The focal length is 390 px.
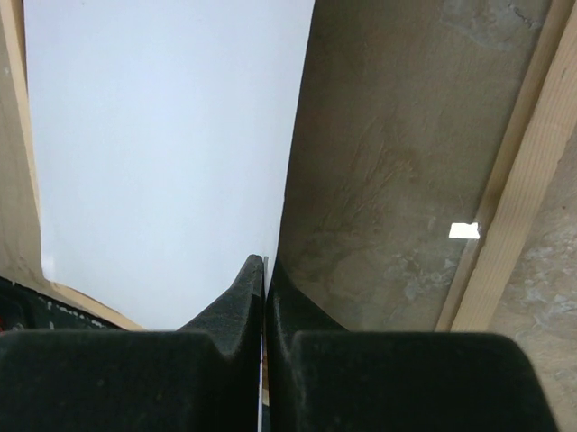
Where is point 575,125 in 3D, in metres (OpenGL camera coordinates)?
(0.114, 0.036, -0.160)

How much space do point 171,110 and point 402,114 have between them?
0.417 feet

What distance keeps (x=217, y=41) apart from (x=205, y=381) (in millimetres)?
194

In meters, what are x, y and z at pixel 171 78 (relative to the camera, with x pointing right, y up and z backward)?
(-0.066, 0.077, -0.217)

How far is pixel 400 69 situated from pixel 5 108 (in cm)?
32.5

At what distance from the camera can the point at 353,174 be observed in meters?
0.207

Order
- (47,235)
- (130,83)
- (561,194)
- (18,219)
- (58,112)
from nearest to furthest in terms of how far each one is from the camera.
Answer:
(561,194) → (130,83) → (58,112) → (47,235) → (18,219)

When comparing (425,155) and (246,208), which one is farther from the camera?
(246,208)

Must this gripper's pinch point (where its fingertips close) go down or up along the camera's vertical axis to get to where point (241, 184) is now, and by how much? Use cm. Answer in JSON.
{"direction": "up", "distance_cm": 3.5}

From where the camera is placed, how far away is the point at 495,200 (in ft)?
0.592

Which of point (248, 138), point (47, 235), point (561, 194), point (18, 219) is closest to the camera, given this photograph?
point (561, 194)

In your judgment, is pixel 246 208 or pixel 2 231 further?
pixel 2 231

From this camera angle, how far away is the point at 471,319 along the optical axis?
7.84 inches

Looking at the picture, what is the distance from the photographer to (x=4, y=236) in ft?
1.308

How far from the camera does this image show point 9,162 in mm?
346

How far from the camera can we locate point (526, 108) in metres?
0.165

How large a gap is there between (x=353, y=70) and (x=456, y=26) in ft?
0.151

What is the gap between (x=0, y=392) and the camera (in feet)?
0.097

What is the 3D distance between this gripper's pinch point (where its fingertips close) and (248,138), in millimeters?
82

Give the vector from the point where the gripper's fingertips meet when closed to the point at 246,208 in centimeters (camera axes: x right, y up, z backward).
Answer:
(-1.4, 2.2, -7.2)

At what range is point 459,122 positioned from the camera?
17.8 cm

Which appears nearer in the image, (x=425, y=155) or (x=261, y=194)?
(x=425, y=155)

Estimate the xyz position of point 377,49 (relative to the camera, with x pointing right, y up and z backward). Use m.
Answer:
(0.040, 0.076, -0.182)

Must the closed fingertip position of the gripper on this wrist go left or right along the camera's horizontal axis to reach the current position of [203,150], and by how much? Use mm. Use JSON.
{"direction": "left", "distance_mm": 39}

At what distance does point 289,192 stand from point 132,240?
0.418 ft

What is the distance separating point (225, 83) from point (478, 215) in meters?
0.140

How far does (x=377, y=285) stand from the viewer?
223mm
